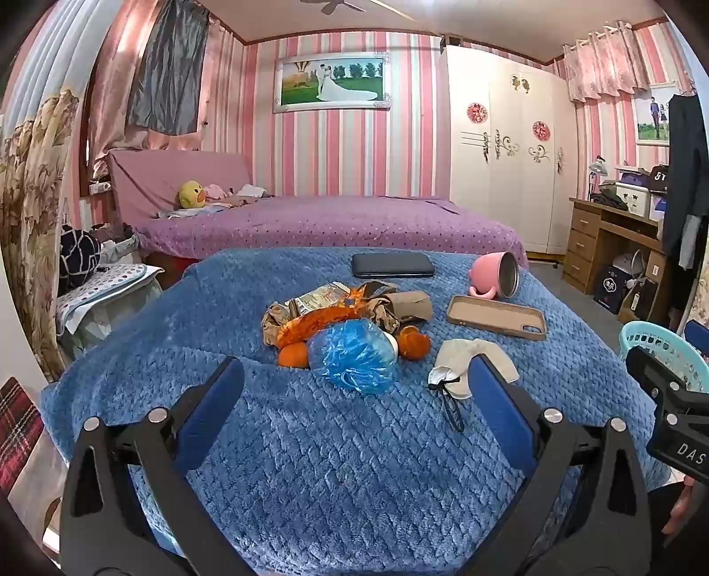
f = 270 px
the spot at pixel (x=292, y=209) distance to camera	1.634 m
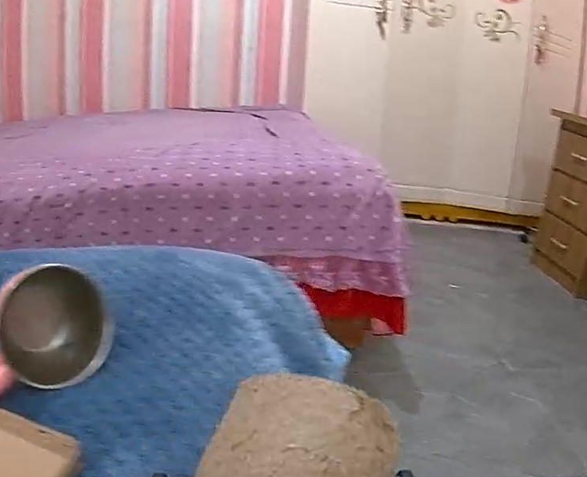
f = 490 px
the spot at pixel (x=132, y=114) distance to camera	2.259 m
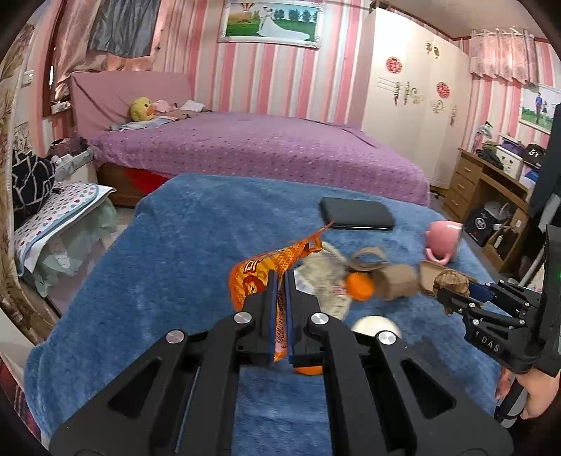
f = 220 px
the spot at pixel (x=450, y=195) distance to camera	1.844 m
